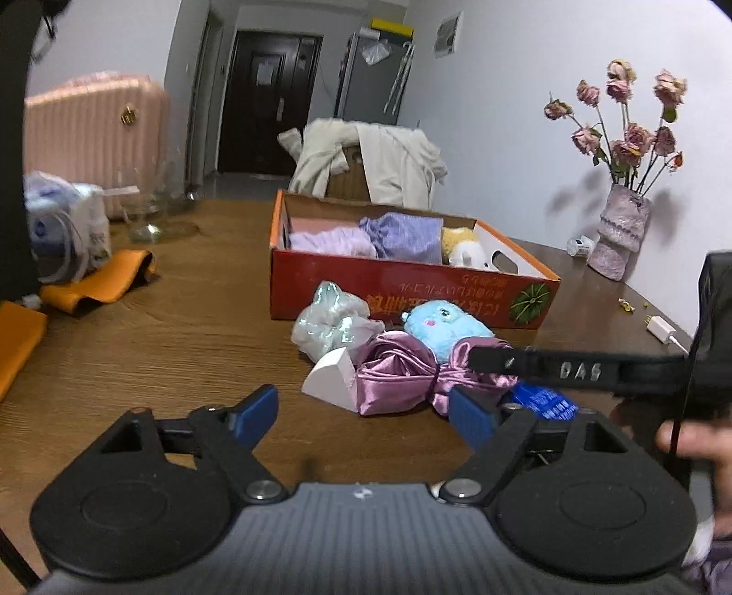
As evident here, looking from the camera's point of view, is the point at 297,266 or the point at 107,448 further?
the point at 297,266

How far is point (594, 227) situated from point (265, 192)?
345.9 centimetres

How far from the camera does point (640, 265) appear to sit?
70.2cm

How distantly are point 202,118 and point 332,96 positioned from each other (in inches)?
68.72

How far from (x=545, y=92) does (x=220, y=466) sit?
1496 millimetres

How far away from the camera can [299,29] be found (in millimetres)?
3351

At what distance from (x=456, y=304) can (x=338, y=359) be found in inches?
6.51

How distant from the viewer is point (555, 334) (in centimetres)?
39.7

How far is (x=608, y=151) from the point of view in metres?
0.727

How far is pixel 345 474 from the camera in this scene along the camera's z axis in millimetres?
190

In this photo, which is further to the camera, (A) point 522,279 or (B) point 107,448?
(A) point 522,279

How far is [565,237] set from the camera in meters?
1.002

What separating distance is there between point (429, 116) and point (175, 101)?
2.113 meters

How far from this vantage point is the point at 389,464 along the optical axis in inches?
7.92

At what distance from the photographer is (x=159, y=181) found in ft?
1.376

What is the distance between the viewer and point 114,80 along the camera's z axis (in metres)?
0.354

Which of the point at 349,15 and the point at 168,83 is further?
the point at 349,15

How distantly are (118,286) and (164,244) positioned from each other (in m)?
0.141

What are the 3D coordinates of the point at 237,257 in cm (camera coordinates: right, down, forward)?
(-16.2, -6.1, 41.1)

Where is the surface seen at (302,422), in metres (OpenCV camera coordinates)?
(-0.042, 0.078, 0.219)

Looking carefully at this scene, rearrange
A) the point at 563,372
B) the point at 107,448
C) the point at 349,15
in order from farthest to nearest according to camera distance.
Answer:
the point at 349,15
the point at 563,372
the point at 107,448

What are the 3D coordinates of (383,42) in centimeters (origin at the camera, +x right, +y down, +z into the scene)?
(16.0, -231.8, 235.9)

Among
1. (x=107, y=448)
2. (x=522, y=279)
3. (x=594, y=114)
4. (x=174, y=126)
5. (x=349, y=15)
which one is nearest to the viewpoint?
(x=107, y=448)
